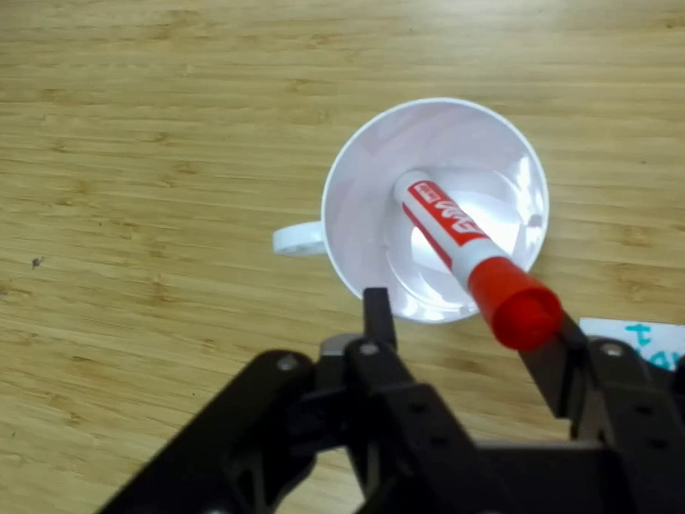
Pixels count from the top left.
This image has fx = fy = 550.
distance camera point (59, 94)
Report lengths in centimeters. Answer in JSON. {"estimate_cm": 34.0}
what depth is point (599, 300) at
Report lengths in centimeters. Answer in JSON. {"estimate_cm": 23.4}
Depth-wise, which is further back, point (312, 459) or point (39, 313)? Answer in JSON. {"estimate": "point (39, 313)"}
depth from camera for point (474, 478)
Report lengths in centimeters. Answer in JSON. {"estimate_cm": 7.6}
Which sits further from the lens, point (470, 357) or point (142, 153)? Answer in JSON. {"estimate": "point (142, 153)"}
What is the direct line distance between point (39, 313) and point (474, 478)? Report lengths in centimeters. Answer in JSON. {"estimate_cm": 32.6}
distance from point (470, 357) to point (599, 300)? Report lengths in centimeters. Answer in JSON. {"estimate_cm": 6.2}
Between point (312, 459) and point (59, 94), how far is it? Report lengths in centimeters. Answer in JSON. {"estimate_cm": 31.1}
